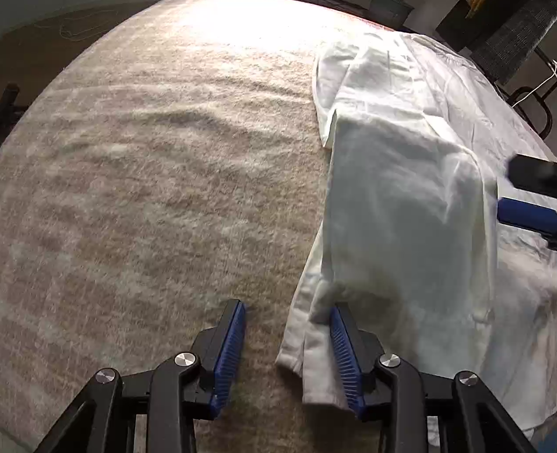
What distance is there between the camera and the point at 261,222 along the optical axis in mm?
149

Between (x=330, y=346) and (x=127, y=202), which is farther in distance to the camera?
(x=127, y=202)

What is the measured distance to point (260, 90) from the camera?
8.10 inches

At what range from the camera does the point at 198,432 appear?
9.5cm

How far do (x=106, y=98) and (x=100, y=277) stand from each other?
163 mm

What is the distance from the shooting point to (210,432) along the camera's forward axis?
96 mm

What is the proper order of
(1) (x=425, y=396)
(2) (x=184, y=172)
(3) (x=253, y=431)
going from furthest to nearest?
(2) (x=184, y=172) → (3) (x=253, y=431) → (1) (x=425, y=396)

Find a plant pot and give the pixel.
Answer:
(390, 4)

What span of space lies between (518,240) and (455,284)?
139mm

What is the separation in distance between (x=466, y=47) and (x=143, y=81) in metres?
1.100

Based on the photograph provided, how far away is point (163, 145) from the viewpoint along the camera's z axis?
0.543ft

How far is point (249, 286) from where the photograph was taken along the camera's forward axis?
0.433 feet

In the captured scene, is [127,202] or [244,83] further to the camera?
[244,83]

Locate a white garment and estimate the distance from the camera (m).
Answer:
[408, 191], 0.123 m

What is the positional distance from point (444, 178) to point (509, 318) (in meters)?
0.123

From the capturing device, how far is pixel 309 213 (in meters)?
0.157

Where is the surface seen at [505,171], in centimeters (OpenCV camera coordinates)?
(25.6, -6.8, 22.5)

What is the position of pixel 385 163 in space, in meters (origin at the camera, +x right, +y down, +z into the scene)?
(0.054, -0.033, 0.128)

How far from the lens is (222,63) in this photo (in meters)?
0.221
